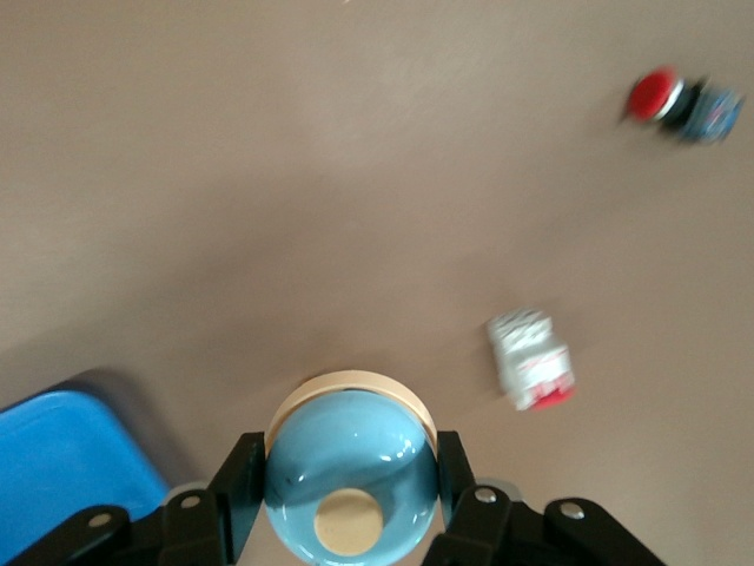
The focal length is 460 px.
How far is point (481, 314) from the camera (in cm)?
42.3
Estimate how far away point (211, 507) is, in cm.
11.0
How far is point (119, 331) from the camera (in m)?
0.389
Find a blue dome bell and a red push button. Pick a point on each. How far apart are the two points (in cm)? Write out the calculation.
Blue dome bell: at (349, 476), depth ≈ 13.4 cm
Red push button: at (679, 101), depth ≈ 35.7 cm
Offset in the image plane ≈ 31.8 cm
Depth offset = 35.7 - 13.4 = 22.3 cm
Total distance = √(offset in the image plane² + depth offset²) = √(31.8² + 22.3²) = 38.8 cm
